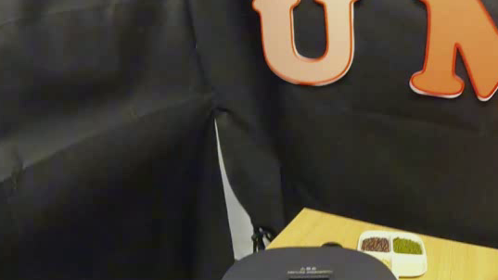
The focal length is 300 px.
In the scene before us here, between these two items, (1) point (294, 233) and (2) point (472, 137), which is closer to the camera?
(2) point (472, 137)

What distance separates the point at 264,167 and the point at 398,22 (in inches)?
28.60

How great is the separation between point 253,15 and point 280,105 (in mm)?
336

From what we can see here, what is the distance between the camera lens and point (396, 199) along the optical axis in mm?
679

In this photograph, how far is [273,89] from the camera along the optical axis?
2.836ft

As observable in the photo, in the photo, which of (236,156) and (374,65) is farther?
(236,156)

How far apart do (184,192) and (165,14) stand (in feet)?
2.309

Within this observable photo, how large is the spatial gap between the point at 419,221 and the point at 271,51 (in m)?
0.673

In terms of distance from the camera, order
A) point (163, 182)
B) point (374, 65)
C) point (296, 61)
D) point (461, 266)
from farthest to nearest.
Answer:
point (163, 182), point (296, 61), point (374, 65), point (461, 266)

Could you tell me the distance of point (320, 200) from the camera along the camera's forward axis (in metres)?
0.847

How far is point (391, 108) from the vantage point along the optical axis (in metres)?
0.628

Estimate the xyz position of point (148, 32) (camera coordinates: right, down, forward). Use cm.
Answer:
(-33.5, -39.2, 85.1)

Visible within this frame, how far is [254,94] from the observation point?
3.224ft

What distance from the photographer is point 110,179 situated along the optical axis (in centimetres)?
74.8

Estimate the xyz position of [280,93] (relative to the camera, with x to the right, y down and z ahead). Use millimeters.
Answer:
(86, -154, 841)

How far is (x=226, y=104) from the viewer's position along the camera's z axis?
3.523 feet

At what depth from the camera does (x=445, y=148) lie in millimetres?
564

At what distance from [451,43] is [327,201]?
0.597m

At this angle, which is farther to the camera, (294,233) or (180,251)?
(180,251)

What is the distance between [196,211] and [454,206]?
88.6 cm

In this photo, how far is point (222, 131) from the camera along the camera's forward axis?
1.113m

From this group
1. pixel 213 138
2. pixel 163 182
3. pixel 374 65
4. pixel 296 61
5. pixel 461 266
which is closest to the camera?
pixel 461 266

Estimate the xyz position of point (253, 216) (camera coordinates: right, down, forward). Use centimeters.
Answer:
(1.3, 37.0, 123.2)
